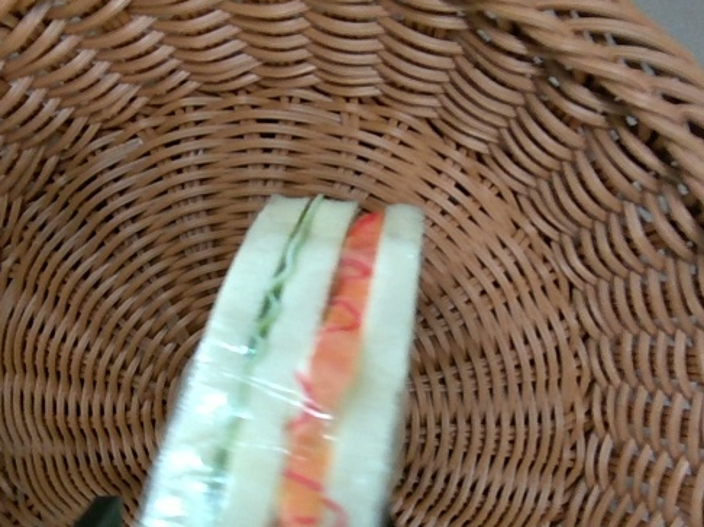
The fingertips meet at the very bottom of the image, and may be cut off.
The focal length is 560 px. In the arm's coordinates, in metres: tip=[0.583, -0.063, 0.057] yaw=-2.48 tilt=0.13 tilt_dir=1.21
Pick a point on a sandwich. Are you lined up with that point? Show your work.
Sandwich: at (288, 462)
Spot straight below the gripper: (243, 517)
Gap right in the picture ~ 0.017 m
Gap up in the picture ~ 0.035 m
Picture right, in the arm's axes = (cos(yaw), sin(yaw)) = (cos(-2.48), sin(-2.48)) = (-0.789, -0.614)
Picture up, in the arm's axes = (-sin(yaw), cos(yaw)) = (0.614, -0.789)
Move = gap right * picture right + gap up * picture up = 0.017 * (-0.789, -0.614) + 0.035 * (0.614, -0.789) = (0.008, -0.038) m
New position = tip + move = (0.583, -0.063) + (0.008, -0.038) = (0.591, -0.101) m
Length of the move = sqrt(0.008**2 + (-0.038)**2) = 0.039 m
Lined up (within 0.02 m)? 0.039 >= 0.02, so no
